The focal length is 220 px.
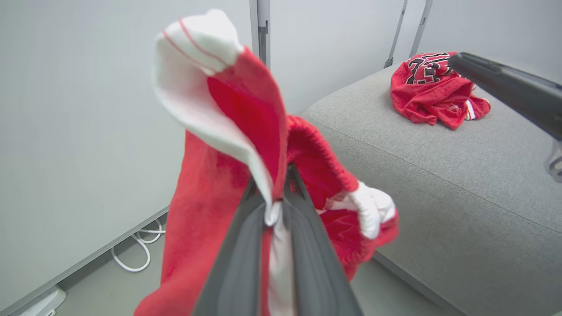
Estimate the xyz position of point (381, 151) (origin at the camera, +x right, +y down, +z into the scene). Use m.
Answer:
(0.187, -0.001, 0.395)

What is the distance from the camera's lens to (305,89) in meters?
0.892

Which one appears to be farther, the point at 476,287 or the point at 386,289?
the point at 386,289

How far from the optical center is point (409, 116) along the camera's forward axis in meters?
0.424

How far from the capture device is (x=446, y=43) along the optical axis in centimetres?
119.4

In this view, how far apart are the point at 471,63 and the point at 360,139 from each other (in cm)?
26.0

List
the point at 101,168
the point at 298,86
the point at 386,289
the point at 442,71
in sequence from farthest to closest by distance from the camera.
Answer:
1. the point at 298,86
2. the point at 386,289
3. the point at 101,168
4. the point at 442,71

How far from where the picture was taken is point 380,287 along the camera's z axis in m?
0.510

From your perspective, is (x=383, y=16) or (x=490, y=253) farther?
(x=383, y=16)

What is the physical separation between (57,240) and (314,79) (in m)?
0.922

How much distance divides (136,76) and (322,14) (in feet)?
2.146

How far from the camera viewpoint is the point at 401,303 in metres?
0.480

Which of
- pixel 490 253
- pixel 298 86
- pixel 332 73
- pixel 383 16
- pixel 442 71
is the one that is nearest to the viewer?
pixel 490 253

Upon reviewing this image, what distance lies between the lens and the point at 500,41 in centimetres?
96.9

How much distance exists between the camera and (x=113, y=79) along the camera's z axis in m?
0.403

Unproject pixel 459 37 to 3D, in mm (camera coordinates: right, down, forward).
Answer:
(975, -627, 1129)

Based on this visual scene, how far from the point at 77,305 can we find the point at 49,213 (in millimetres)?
254

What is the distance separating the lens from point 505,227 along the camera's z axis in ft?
0.927

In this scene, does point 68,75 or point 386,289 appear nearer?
point 68,75

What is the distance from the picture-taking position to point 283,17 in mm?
650

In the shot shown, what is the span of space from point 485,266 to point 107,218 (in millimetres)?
744

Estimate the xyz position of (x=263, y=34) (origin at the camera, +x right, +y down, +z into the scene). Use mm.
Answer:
(-49, -345, 628)

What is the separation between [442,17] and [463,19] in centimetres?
12.2
